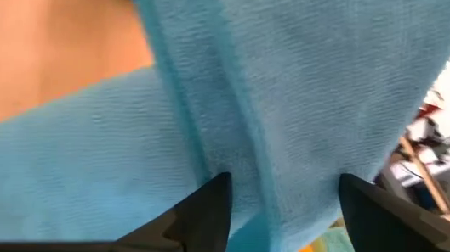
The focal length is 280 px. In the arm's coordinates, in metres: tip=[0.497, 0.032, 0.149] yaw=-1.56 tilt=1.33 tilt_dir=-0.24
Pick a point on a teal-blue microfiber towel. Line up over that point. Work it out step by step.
Teal-blue microfiber towel: at (275, 100)
Spot straight below the gripper: (283, 190)
Offset right in the picture: about -0.028 m
Offset up in the picture: about 0.009 m
Picture right, in the arm's axes = (cos(yaw), sin(yaw)) = (cos(-1.56), sin(-1.56)) = (0.011, -1.000)
Picture up, in the arm's axes = (-sin(yaw), cos(yaw)) = (1.000, 0.011)
Move = offset right * picture right + offset up * picture up = -0.028 * (0.011, -1.000) + 0.009 * (1.000, 0.011) = (0.009, 0.028) m
Target = tip + move = (0.497, 0.032) + (0.009, 0.028) = (0.506, 0.060) m
Length of the move = sqrt(0.009^2 + 0.028^2) = 0.029 m
Already lined up (within 0.02 m)? 0.029 >= 0.02, so no
